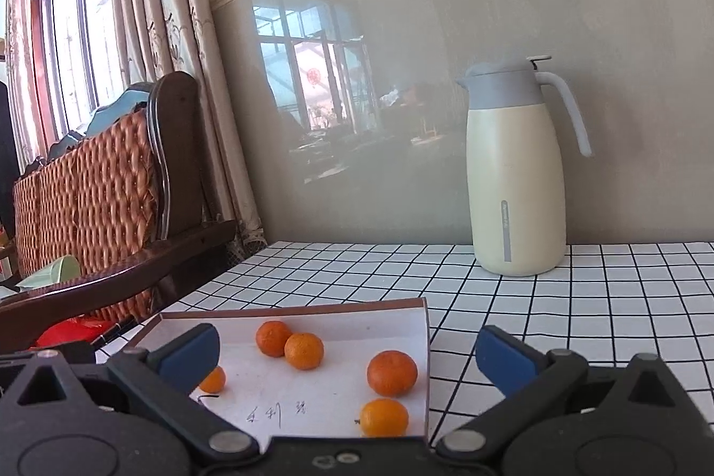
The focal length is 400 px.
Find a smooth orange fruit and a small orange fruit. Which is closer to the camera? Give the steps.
Smooth orange fruit: at (392, 373), depth ~ 30.8 cm
Small orange fruit: at (303, 349), depth ~ 37.3 cm
Comparison: 30.8 < 37.3
Closer to the camera: smooth orange fruit
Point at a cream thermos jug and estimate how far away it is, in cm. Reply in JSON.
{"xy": [517, 193], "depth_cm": 44.7}
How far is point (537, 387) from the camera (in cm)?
7.1
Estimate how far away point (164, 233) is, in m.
0.729
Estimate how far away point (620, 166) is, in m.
0.480
